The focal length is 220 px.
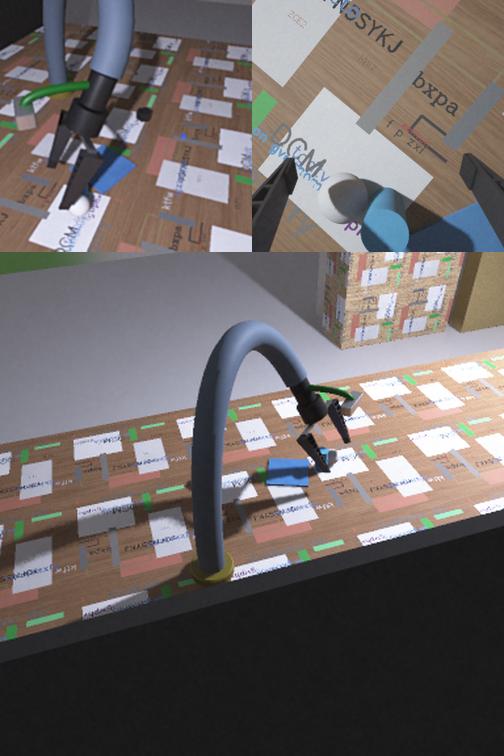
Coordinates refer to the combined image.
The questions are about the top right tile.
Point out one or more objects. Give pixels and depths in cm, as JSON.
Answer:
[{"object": "ball", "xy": [342, 198], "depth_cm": 15.9}, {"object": "cylinder", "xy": [385, 222], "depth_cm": 13.9}]

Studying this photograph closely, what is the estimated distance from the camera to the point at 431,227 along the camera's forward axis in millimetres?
189

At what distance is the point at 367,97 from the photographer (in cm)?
20.0

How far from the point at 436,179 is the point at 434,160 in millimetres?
16

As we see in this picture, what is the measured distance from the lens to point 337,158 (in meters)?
0.200

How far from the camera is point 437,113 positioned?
19.6 cm

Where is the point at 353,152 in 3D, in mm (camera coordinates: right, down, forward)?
(-23, 24, 199)

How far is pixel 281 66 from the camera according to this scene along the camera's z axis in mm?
206

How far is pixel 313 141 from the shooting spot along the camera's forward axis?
20.2 centimetres

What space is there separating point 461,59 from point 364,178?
0.135m

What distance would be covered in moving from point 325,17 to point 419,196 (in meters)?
0.184

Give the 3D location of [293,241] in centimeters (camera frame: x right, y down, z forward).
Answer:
(-7.7, 10.6, 20.0)

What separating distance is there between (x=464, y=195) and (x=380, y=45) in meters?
0.151

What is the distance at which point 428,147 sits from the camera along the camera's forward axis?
0.642 feet

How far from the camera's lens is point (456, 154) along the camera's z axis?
194mm
